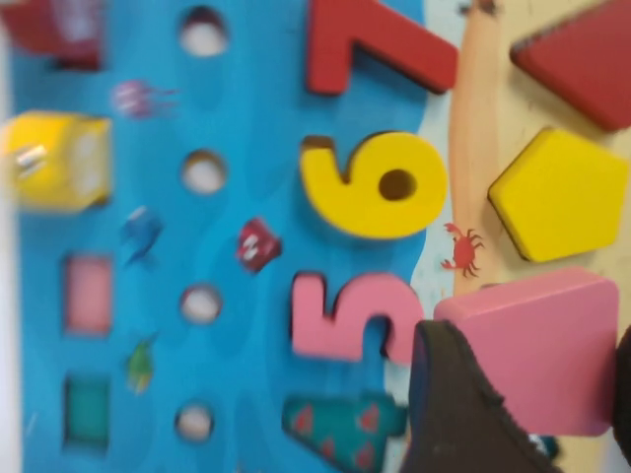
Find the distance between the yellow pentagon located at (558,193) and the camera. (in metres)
About 0.160 metres

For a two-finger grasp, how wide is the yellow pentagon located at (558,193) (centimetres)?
About 3.5 centimetres

